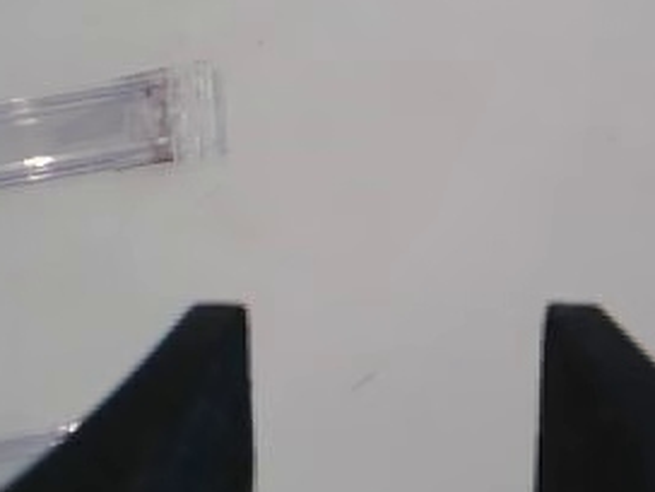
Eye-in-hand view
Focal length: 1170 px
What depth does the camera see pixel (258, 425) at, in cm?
Close to 34.6 cm.

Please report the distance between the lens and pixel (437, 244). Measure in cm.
Around 37.3 cm.

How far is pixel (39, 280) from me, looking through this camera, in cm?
38.0 cm, roughly.

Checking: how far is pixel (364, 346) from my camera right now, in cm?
Pixel (364, 346) sits about 35.6 cm away.

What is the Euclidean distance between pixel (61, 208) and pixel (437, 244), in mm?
Close to 125 mm.

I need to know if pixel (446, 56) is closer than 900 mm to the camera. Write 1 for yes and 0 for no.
1

